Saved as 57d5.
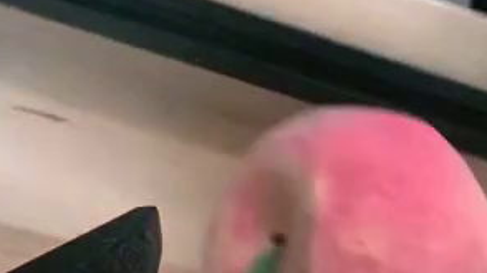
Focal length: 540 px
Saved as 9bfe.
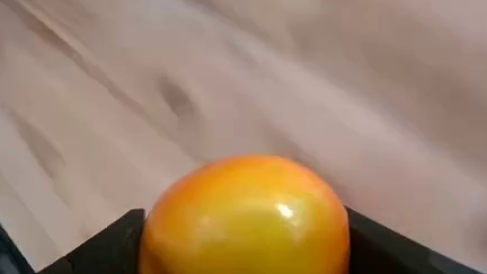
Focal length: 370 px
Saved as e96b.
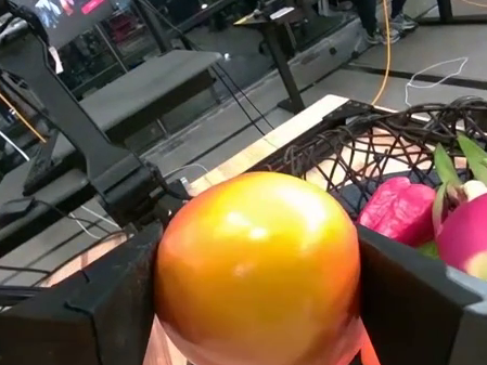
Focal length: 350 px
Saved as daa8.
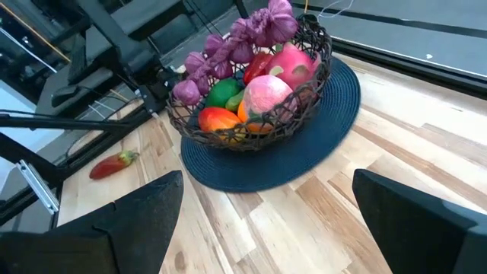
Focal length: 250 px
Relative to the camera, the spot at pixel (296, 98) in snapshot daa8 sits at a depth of 337 millimeters.
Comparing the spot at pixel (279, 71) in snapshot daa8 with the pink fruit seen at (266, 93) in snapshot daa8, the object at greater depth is the spot at pixel (279, 71) in snapshot daa8.
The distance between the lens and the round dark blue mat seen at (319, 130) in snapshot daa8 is 410 millimeters.
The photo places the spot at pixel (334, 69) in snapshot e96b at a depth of 3094 millimeters.
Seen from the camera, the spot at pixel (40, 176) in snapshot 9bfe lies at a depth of 353 millimeters.
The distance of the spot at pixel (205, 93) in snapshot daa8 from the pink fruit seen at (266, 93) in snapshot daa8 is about 195 millimeters.
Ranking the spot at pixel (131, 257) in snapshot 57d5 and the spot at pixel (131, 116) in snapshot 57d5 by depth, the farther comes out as the spot at pixel (131, 116) in snapshot 57d5.
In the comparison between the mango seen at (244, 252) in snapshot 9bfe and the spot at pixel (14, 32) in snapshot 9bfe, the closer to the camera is the mango seen at (244, 252) in snapshot 9bfe.
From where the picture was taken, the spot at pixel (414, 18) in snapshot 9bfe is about 211 millimeters away.
